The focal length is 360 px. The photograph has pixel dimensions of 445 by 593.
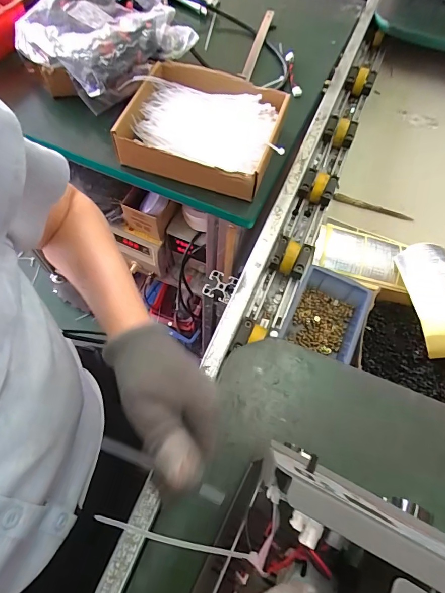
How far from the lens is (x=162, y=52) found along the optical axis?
1.904 feet

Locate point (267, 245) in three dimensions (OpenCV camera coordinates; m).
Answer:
(0.063, -0.070, 0.497)

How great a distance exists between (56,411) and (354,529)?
7.62 inches

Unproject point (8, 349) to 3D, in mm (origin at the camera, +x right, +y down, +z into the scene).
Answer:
(-133, 33, 221)

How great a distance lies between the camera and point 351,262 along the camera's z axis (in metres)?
0.580

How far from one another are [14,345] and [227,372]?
22.8cm

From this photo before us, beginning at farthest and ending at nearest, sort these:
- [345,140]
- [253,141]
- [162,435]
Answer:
[345,140], [253,141], [162,435]

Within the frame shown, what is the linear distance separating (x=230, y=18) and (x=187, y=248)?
1.497 ft

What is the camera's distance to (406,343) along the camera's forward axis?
0.504 m

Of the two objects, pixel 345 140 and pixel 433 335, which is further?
pixel 345 140

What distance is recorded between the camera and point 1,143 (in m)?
0.212

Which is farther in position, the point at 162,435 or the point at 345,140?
the point at 345,140

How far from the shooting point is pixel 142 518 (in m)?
0.337

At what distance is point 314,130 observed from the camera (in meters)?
0.605

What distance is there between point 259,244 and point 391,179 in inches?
20.05

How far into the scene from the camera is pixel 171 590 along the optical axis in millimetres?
305

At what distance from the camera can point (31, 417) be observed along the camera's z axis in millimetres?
226

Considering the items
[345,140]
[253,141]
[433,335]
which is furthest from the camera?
[345,140]

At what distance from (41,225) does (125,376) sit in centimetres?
15.9

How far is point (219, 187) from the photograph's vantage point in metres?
0.514

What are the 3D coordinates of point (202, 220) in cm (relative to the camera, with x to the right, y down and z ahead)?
(-4.0, -14.9, 70.9)

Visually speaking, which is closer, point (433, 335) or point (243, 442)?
point (243, 442)

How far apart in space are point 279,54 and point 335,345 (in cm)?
54.1
